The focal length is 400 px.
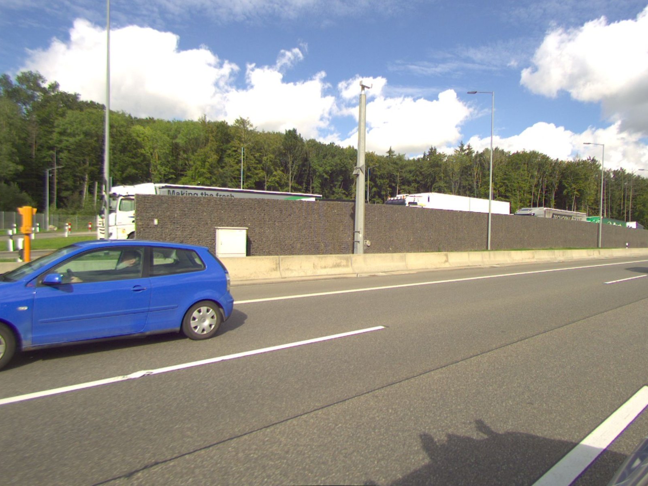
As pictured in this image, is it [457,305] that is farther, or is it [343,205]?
[343,205]

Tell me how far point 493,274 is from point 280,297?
10.9m

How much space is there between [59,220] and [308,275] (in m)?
74.3

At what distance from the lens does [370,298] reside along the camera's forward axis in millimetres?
9921

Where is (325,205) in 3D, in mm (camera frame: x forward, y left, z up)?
(20784, -89, 1876)

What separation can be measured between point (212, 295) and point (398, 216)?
19.2 metres

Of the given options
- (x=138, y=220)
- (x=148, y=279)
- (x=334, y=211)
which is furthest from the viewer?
(x=334, y=211)

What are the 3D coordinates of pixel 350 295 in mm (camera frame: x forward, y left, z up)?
(10479, -698, -1316)

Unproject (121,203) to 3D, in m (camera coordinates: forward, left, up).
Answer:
(23.24, 11.51, 2.20)

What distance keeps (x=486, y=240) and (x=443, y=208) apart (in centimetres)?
601

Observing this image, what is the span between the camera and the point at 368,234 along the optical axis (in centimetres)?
2258

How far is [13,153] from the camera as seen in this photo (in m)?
73.4

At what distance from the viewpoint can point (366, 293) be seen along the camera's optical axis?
35.6 ft

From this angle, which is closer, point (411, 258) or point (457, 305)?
point (457, 305)

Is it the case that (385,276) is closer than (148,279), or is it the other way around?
(148,279)

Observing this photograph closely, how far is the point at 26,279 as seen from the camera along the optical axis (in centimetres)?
516

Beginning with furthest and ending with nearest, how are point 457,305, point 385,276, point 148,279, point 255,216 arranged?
point 255,216
point 385,276
point 457,305
point 148,279

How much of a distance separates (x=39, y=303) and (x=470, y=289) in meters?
10.5

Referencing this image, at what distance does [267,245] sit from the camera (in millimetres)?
19199

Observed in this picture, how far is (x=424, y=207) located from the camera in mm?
25645

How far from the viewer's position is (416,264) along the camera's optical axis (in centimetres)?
1924

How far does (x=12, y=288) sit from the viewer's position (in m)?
4.87

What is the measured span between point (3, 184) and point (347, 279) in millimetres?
68976
